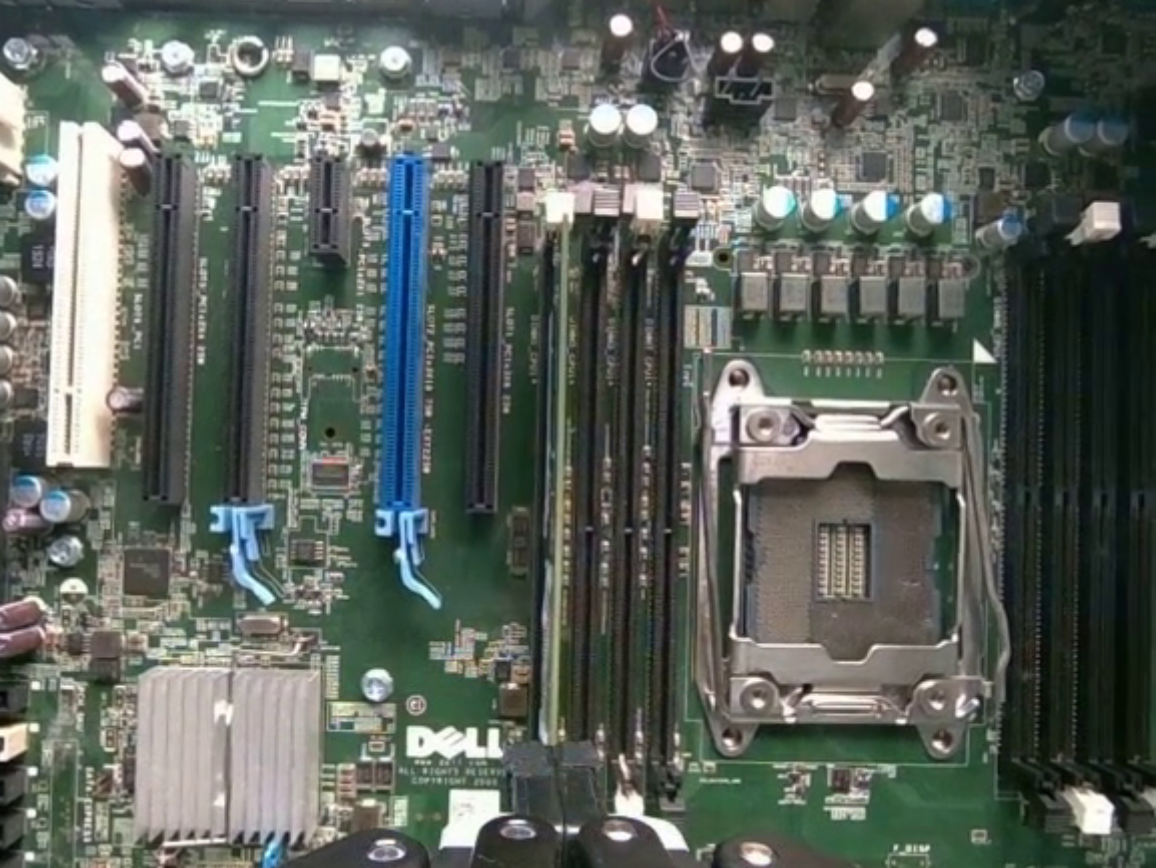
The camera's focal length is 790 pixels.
With 12 o'clock as straight ahead, which is closer to the direction of the square silver processor socket located at <850, 558> for a viewer in front of the camera looking back at it: 9 o'clock or 3 o'clock?

9 o'clock

Cropping steadily from the right border, which object starts losing pixels first: the grey finned heatsink located at <231, 754> or the ram located at <553, 480>?

the ram

From the viewpoint of someone facing the lens, which side is the square silver processor socket located at <850, 558> on when compared to the grey finned heatsink located at <231, 754>, right or left?

left

If the green motherboard located at <357, 640> were pushed to the right in the image, would it end up nearer the photo's centre?

yes

Which of the grey finned heatsink located at <231, 754> or the ram located at <553, 480> has the larger y coordinate if y increases upward in the image?

the ram

Sweeping sideways from the photo's centre, which direction gets you to the green motherboard located at <357, 640> before you hit the edge, left or right?

left

